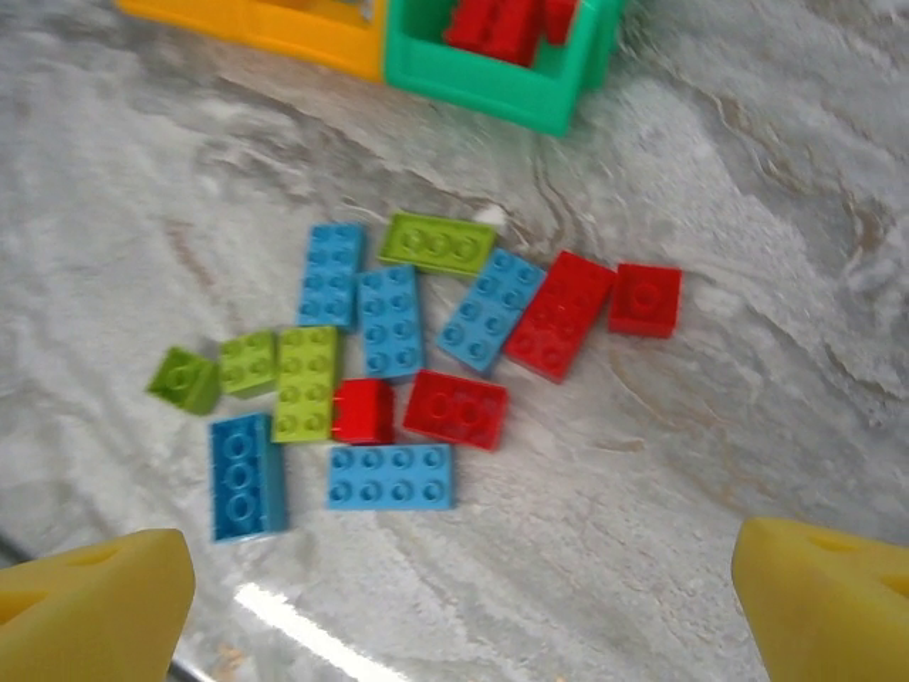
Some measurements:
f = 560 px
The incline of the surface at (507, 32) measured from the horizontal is 4°.
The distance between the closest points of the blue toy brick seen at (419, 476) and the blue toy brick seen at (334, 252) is 0.065 m.
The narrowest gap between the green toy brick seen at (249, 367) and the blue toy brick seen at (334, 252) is 0.015 m.
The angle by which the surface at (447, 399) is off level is 6°.
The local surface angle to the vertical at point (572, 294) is 89°.
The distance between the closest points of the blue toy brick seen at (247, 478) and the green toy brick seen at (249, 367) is 0.013 m.
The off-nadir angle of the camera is 21°.
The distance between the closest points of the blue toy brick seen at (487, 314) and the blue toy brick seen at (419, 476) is 0.041 m.
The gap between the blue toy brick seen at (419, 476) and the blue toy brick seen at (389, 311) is 0.035 m.
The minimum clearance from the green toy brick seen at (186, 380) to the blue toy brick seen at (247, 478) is 0.017 m.
